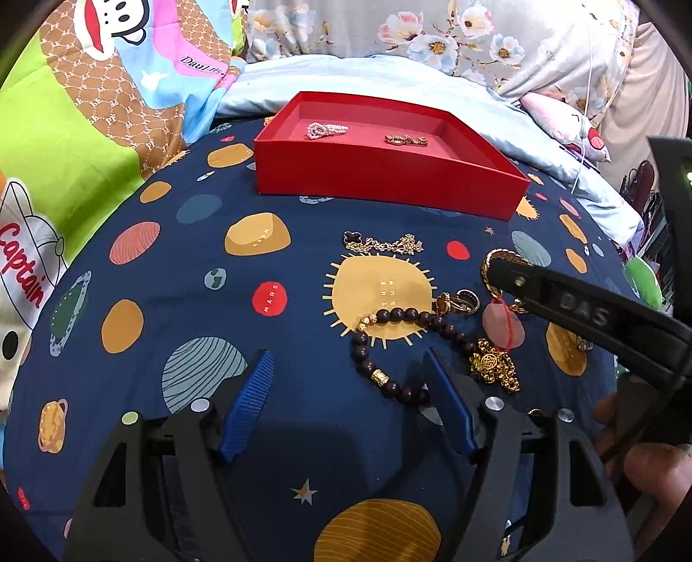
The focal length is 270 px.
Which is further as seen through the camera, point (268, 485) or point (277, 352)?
point (277, 352)

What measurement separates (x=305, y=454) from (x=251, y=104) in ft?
1.469

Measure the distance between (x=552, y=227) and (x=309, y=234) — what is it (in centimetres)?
28.3

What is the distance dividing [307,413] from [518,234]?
9.31 inches

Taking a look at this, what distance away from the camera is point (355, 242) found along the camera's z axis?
0.179 metres

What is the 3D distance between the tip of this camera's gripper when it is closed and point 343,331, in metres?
0.010

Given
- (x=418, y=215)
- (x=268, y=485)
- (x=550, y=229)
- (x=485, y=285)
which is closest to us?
(x=268, y=485)

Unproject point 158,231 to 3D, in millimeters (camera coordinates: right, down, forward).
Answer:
(-147, -39, 169)

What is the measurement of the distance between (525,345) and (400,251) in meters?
0.107

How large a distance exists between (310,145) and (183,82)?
36.2 centimetres

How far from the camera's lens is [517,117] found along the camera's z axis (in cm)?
73.8

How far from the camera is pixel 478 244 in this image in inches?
7.72

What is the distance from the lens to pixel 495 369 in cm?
12.6

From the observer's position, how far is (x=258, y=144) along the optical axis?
0.171 m

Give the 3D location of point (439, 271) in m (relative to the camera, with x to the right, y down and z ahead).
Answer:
(0.063, -0.006, 0.172)

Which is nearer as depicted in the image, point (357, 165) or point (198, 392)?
point (198, 392)

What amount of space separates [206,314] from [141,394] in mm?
59

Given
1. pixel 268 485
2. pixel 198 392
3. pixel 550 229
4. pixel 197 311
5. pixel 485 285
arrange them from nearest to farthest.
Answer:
pixel 268 485 < pixel 198 392 < pixel 197 311 < pixel 485 285 < pixel 550 229

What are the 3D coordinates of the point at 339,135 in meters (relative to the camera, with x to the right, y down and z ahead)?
(-0.009, -0.191, 0.314)

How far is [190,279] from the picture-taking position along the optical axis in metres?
0.144

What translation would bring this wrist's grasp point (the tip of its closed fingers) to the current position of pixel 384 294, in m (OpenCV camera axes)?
(0.022, -0.027, 0.022)

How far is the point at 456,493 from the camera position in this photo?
0.277 feet

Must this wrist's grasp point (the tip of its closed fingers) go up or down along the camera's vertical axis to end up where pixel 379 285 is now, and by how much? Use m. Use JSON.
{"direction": "up", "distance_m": 0.032}

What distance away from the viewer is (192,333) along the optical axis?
0.400ft

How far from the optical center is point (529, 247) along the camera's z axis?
0.669 feet

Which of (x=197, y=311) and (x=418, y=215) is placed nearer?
(x=197, y=311)

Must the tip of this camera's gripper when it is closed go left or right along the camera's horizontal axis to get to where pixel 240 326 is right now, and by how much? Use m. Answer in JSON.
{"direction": "left", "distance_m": 0.055}
